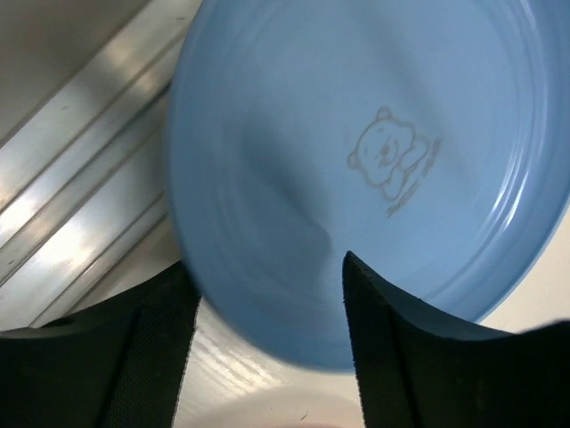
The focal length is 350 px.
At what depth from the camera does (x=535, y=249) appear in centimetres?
19.8

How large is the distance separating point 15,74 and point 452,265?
21.0 cm

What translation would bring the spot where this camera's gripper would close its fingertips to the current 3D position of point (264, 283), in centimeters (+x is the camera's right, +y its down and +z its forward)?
(-0.3, 1.3, 0.4)

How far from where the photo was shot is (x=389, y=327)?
8.1 cm

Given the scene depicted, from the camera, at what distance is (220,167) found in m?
0.130

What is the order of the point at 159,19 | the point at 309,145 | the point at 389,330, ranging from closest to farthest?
the point at 389,330, the point at 159,19, the point at 309,145

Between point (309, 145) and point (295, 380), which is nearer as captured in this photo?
point (309, 145)

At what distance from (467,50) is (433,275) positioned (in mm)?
111

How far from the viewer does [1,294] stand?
132 mm

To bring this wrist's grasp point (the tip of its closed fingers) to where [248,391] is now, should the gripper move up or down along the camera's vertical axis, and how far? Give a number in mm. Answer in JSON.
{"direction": "down", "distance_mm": 74}

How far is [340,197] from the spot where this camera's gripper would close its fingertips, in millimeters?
41

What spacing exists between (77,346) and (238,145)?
0.088 m

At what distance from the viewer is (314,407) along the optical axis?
201mm

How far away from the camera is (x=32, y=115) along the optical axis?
0.117 metres

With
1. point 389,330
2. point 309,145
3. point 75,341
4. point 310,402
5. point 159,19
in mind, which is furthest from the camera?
point 310,402

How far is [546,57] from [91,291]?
0.778 ft

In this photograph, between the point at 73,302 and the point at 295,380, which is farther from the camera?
the point at 295,380

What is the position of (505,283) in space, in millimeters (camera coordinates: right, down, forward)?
(126, 38, 199)

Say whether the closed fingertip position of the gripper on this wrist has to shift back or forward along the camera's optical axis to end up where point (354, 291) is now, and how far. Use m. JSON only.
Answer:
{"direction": "back", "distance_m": 0.027}

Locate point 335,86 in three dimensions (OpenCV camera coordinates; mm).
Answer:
(20, -53, 141)

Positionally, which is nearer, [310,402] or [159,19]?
[159,19]

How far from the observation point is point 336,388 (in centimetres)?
20.2

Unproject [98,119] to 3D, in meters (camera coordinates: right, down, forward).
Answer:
(-0.067, -0.035, 0.124)

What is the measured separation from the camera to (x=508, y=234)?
0.197 meters

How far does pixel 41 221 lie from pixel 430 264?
179 millimetres

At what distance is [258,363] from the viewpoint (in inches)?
7.01
